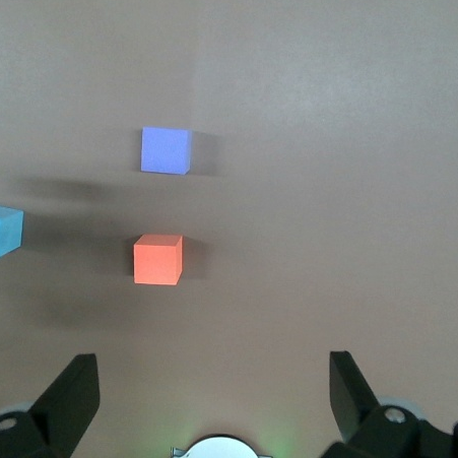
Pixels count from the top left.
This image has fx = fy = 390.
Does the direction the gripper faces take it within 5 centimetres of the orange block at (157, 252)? no
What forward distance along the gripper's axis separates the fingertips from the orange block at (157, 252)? approximately 40.9 centimetres
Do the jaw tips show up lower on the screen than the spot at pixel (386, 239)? yes
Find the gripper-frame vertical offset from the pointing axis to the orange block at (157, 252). down 4.1 centimetres
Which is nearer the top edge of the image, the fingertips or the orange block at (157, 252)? the orange block at (157, 252)
